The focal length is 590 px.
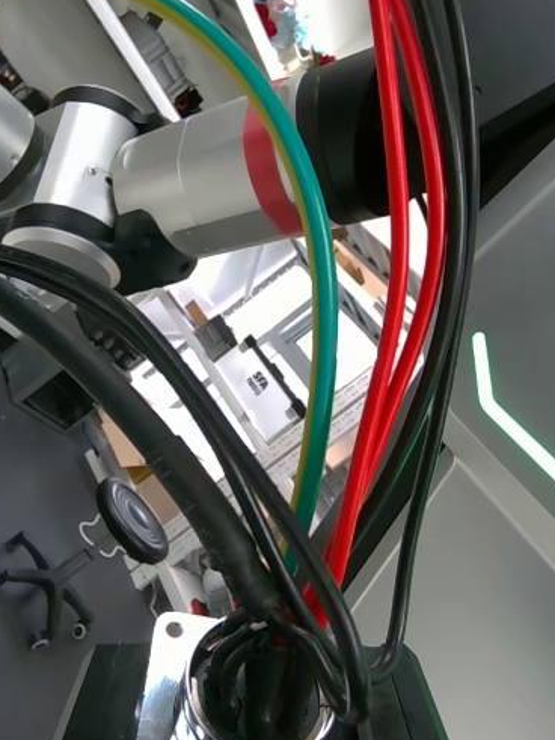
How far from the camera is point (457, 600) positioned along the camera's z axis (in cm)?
16.9

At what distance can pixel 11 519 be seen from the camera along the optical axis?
2089mm

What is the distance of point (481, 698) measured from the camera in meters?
0.157

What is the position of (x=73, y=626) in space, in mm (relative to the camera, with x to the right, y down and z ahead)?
(-832, 1047, 2339)

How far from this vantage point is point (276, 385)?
12.455ft

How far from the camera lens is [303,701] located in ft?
0.288

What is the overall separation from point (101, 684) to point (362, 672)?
4.4 cm

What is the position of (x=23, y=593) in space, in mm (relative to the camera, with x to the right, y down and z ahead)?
(-885, 779, 2001)

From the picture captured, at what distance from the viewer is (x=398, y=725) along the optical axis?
3.61 inches

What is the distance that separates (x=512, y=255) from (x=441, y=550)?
0.089m

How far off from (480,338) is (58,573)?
2.268 meters

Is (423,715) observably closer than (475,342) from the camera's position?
Yes

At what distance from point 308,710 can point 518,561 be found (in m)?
0.093

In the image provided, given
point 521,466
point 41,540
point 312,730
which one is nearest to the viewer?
point 312,730

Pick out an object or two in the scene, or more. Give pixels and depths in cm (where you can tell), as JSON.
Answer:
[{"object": "flanged socket", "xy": [245, 737], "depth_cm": 8.6}, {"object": "wires", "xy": [398, 293]}]

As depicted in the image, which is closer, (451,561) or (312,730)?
(312,730)

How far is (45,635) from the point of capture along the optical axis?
80.15 inches

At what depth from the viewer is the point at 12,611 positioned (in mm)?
1904
